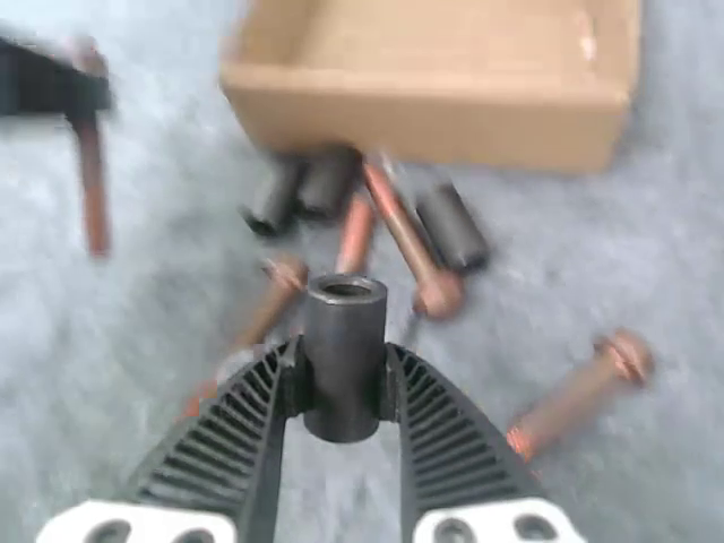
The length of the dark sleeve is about 3.9 cm.
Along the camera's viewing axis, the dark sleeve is 11.4 cm out.
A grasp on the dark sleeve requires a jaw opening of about 1.8 cm.
